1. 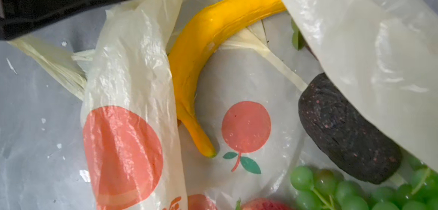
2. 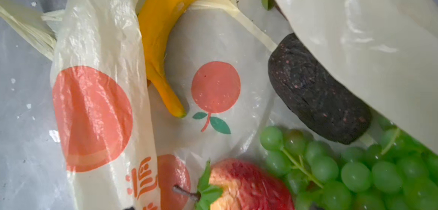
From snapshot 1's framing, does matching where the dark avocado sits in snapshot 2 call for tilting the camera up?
No.
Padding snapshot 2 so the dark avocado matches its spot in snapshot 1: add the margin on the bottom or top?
Top.
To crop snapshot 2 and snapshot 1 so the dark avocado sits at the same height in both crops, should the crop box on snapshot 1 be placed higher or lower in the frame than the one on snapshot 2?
Lower.
